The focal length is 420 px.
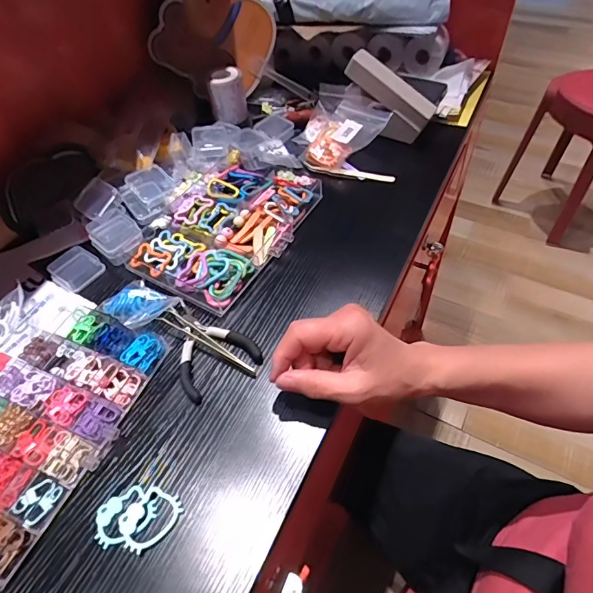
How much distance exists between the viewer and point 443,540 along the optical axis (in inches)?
19.49

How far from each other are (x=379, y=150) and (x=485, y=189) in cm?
109.2

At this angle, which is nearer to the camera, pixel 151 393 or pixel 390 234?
pixel 151 393

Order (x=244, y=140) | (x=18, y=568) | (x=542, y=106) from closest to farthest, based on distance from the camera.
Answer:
(x=18, y=568) < (x=244, y=140) < (x=542, y=106)

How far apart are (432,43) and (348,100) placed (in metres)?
0.145

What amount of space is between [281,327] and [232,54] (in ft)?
1.475

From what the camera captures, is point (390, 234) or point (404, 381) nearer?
point (404, 381)

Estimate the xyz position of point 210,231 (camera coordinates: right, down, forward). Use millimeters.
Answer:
(-99, -75, 490)

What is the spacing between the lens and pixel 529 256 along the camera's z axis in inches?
52.42

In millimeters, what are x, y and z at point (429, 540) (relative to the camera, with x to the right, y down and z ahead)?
(159, 293, 509)

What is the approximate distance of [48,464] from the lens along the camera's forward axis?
1.104 ft

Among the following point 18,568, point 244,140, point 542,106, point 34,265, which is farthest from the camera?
point 542,106

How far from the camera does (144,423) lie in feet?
1.193

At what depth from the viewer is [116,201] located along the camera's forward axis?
19.86 inches

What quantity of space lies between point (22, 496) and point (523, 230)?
1486mm

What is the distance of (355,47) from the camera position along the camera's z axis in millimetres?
636

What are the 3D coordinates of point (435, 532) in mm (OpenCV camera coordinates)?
(166, 282, 508)

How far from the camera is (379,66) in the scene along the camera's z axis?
0.541 m

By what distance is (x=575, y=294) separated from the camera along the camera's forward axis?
4.116 feet

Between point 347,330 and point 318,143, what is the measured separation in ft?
1.047

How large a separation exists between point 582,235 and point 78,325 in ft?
4.798

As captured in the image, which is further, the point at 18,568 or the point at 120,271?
the point at 120,271

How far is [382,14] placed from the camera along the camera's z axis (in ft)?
1.911
